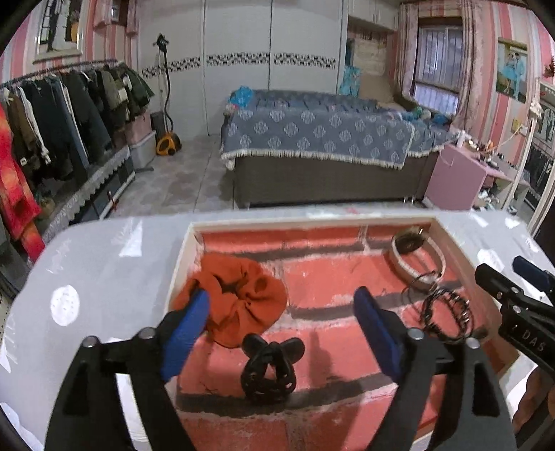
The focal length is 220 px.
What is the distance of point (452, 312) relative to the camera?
178 millimetres

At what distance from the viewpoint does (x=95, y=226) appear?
0.914 ft

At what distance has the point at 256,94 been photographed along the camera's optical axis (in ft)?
8.18

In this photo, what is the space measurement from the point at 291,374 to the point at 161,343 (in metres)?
0.10

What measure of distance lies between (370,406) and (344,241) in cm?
19.7

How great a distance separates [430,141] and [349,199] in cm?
86.8

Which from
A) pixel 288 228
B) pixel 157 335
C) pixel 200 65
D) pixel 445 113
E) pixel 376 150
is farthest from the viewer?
pixel 200 65

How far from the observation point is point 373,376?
140 millimetres

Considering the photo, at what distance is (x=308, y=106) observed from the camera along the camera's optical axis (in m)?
2.34

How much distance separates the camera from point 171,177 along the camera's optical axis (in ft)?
6.80

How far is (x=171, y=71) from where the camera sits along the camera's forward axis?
2.33m

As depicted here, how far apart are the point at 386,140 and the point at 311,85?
207.5cm

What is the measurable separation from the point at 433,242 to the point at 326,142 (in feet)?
4.06

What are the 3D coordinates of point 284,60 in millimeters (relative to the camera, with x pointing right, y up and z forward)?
(91, 2350, 2503)

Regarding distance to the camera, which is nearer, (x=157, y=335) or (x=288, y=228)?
(x=157, y=335)

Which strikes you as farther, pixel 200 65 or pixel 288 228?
pixel 200 65

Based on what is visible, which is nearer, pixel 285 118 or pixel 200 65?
pixel 285 118

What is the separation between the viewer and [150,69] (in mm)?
2201

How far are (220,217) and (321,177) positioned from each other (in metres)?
1.29

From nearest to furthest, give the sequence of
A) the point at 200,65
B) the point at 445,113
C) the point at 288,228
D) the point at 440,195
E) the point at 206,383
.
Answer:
the point at 206,383 → the point at 288,228 → the point at 440,195 → the point at 445,113 → the point at 200,65

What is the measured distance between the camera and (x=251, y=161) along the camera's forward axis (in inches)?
53.02

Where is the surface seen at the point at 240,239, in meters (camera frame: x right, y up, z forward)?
(-0.043, -0.017, 0.258)

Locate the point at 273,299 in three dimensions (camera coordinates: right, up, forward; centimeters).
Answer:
(-0.3, -6.0, 17.5)
